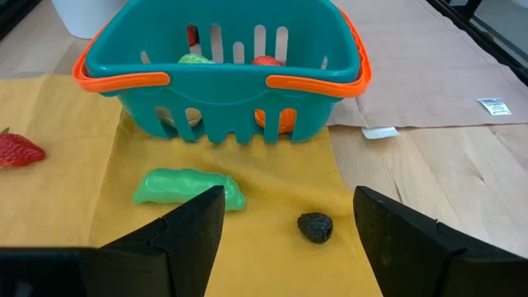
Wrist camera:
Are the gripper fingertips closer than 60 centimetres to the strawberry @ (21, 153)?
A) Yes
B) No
A)
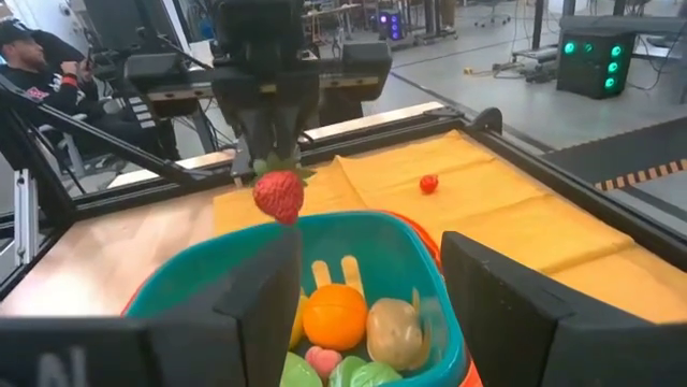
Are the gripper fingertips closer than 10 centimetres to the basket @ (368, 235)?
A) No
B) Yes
A)
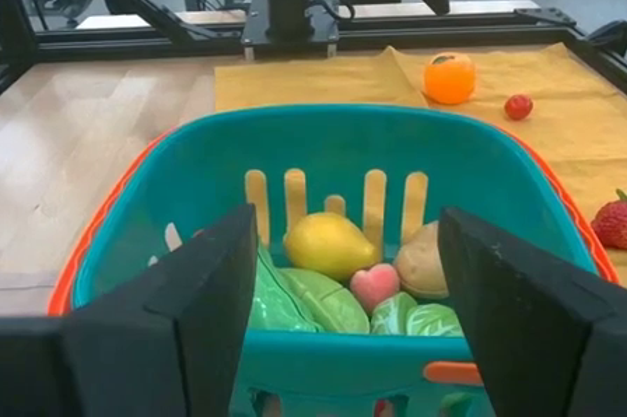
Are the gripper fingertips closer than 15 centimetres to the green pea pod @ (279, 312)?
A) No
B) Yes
B)
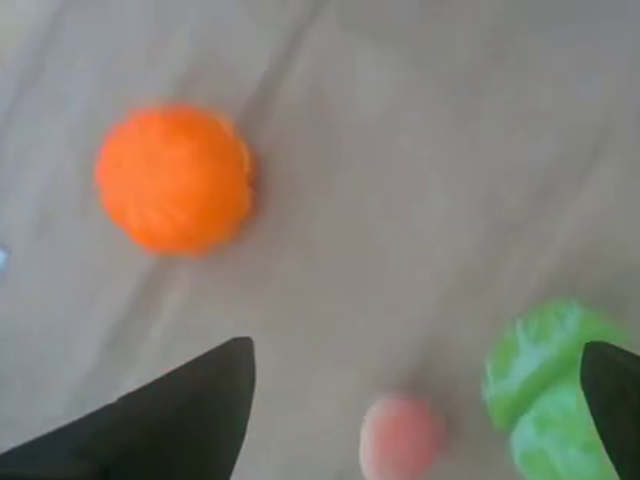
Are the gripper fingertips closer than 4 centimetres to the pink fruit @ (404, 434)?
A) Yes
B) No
B)
